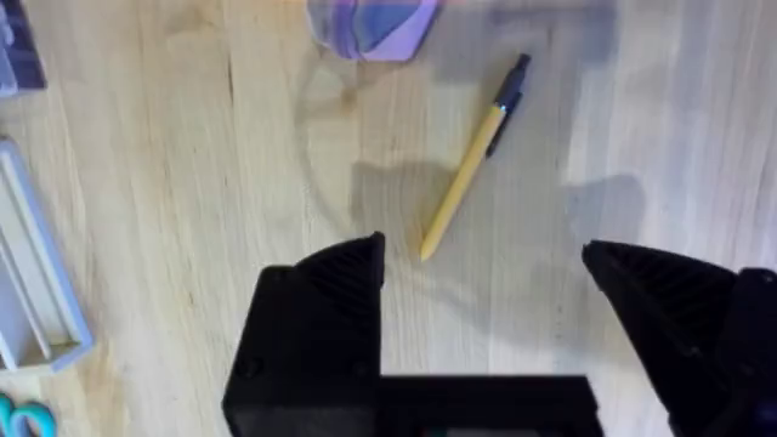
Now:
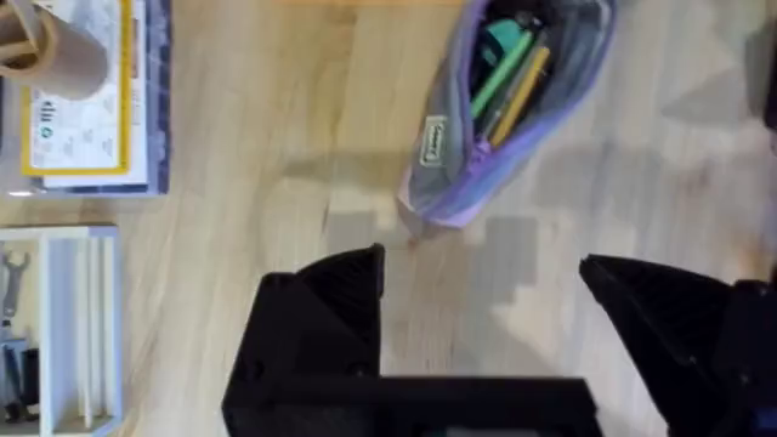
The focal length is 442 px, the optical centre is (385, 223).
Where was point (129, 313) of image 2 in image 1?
[60, 235]
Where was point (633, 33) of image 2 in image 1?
out of view
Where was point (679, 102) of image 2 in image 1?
out of view
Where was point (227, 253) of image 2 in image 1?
[133, 149]
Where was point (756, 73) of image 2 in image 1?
out of view
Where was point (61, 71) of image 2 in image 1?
out of view
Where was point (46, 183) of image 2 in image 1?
out of view
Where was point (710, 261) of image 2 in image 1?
out of view
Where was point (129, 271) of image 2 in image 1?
[42, 189]
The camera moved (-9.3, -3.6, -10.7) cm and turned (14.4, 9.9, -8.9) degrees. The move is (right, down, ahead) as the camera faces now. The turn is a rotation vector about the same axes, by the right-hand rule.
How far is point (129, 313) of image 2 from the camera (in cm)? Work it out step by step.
Match in image 1: (60, 235)
Lens distortion: small
Corrected for the turn = (60, 235) rotated by (-14.4, -9.9, 8.9) degrees = (-95, 292)
Shift in x = -95 - 129 = -224 px
Pixels from centre = -95 - 385 = -480 px
Depth = (focal length · move right - pixels from centre · move ahead) / shift = (442 · (-9.3) - (-480) · (-10.7)) / (-224) = (-4110.6 - 5136) / (-224) = -9246.6 / (-224) = 41.3 cm
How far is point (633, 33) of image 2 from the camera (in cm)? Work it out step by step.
Match in image 1: out of view, so can't triangulate
Depth by eye ≈ 39.9 cm
